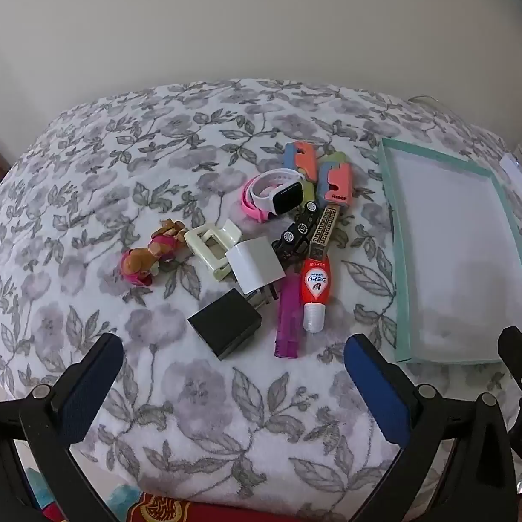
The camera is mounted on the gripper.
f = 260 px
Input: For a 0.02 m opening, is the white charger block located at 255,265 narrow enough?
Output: No.
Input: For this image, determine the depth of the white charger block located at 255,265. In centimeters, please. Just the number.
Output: 21.8
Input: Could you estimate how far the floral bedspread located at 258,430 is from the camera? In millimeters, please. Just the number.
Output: 187
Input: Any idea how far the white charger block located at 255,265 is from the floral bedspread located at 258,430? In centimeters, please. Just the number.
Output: 14.4
